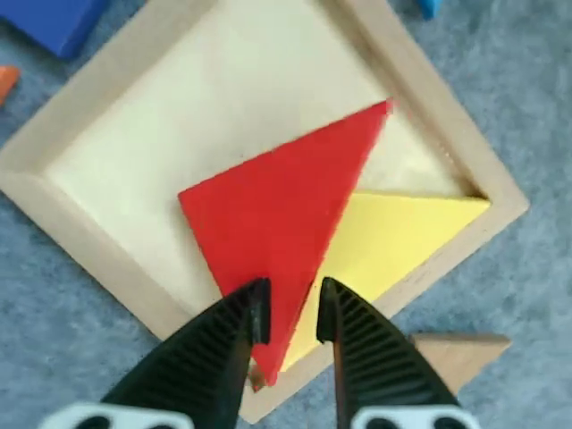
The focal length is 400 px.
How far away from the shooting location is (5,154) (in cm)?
11.8

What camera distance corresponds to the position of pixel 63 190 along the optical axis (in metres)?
0.13

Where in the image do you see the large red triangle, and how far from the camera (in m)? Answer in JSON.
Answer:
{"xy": [277, 214], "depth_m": 0.116}

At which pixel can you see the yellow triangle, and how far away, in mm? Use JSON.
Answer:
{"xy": [394, 236], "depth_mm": 130}

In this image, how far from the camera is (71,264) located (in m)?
0.13

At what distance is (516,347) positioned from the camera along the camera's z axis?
0.497 feet

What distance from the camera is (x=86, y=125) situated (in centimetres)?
12.0

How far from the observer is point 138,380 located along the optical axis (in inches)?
3.19

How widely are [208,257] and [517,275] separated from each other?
0.11m

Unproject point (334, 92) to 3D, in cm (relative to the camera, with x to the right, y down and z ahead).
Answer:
(1.2, -3.8, 12.6)

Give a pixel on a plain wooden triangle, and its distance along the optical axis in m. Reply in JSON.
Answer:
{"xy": [456, 353], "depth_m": 0.140}

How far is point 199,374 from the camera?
0.08m

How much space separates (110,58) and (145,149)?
27 mm

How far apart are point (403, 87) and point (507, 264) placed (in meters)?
0.07

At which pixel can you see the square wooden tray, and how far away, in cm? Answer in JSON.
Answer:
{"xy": [222, 99], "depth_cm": 12.4}

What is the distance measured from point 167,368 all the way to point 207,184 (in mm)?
55

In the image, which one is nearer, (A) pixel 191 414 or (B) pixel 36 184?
(A) pixel 191 414

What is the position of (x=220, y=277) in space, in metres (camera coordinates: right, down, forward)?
(-0.024, 0.020, 0.128)

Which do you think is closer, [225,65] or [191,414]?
[191,414]

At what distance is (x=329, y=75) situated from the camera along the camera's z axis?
125 millimetres
